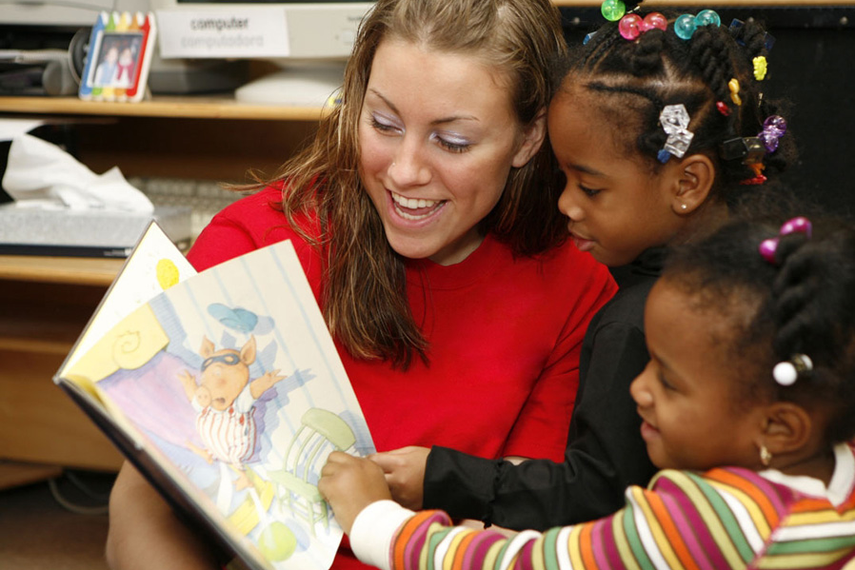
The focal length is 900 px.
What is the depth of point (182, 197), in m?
2.014
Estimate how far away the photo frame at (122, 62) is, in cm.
186.3
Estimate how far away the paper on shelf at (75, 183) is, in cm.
183.8
